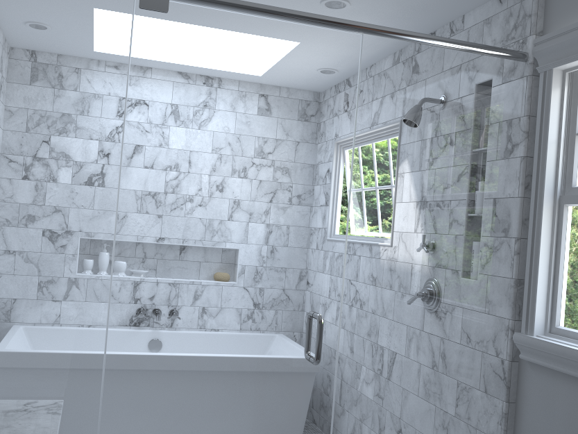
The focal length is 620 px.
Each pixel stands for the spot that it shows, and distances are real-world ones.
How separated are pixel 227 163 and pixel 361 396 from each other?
115 inches

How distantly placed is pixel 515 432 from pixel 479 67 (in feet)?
15.7

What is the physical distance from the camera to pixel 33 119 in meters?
6.53

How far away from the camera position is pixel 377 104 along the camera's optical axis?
679 centimetres

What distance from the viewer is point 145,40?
6990 millimetres

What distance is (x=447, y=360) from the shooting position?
5035 millimetres

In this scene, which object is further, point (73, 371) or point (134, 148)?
point (134, 148)

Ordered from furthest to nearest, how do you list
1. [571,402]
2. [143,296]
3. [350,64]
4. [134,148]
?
[350,64] → [134,148] → [143,296] → [571,402]

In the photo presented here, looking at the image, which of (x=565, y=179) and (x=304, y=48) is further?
(x=304, y=48)

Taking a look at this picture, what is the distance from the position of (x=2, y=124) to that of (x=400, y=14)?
4927mm

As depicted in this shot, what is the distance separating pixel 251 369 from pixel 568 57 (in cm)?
368

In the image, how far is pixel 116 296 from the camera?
231 inches

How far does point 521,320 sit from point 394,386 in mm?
2842

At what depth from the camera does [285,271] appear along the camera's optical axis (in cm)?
646

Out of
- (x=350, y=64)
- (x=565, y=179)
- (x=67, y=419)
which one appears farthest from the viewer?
(x=350, y=64)

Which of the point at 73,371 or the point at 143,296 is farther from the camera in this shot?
the point at 143,296

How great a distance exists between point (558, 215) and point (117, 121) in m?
5.31

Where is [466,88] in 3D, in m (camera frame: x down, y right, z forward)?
(-1.31, 1.81, 6.36)

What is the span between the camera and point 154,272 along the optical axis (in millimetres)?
6133

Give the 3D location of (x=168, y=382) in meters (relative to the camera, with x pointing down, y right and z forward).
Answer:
(1.34, -0.97, 4.95)

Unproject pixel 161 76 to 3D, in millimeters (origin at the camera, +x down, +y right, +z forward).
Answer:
(-1622, -1471, 7047)

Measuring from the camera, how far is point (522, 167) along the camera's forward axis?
8.12 ft

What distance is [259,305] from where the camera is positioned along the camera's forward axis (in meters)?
6.21
